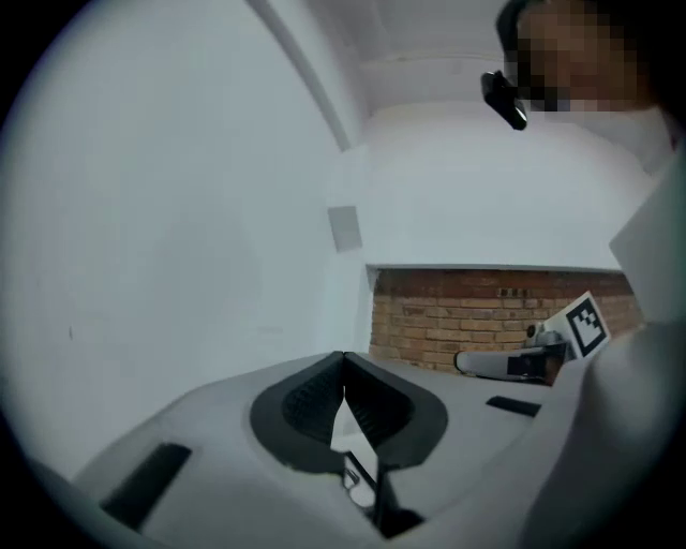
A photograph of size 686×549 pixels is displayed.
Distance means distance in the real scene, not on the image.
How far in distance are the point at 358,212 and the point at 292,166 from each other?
0.366 metres

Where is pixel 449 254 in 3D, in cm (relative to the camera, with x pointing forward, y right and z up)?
(69.4, 51.5, 8.5)

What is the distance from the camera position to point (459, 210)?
2.350 feet

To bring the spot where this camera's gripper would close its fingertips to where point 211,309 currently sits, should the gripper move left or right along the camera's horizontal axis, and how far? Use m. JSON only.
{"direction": "left", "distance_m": 0.312}

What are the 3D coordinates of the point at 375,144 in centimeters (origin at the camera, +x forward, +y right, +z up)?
(109.6, 26.7, 104.0)

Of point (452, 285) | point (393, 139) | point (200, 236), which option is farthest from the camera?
point (393, 139)

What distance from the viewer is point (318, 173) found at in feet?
2.309

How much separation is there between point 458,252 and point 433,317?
14.21 inches

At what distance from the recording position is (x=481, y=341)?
633 mm

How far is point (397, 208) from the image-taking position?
86.7cm

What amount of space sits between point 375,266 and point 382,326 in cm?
34.8

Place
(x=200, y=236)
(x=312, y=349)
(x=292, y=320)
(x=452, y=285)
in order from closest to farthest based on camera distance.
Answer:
(x=200, y=236) < (x=292, y=320) < (x=312, y=349) < (x=452, y=285)

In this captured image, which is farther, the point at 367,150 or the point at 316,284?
the point at 367,150

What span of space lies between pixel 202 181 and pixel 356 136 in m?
1.134

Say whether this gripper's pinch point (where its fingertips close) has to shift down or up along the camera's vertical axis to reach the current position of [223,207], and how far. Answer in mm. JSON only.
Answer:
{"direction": "up", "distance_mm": 212}

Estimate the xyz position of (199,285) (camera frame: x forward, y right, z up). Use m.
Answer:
(0.287, -0.314, -0.030)

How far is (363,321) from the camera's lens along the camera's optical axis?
84.6 centimetres

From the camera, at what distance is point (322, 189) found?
738 millimetres

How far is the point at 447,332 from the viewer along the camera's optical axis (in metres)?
0.725

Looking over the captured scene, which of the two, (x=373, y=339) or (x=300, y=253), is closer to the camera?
(x=300, y=253)

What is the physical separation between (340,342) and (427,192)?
0.946 m

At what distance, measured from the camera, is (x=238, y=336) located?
370mm

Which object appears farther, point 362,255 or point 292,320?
point 362,255

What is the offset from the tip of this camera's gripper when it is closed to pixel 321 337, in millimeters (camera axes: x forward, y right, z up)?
(629, -112, -259)

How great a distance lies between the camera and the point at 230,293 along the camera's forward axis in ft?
1.179

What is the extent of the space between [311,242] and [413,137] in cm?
117.9

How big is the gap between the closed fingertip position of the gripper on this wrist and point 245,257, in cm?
40.7
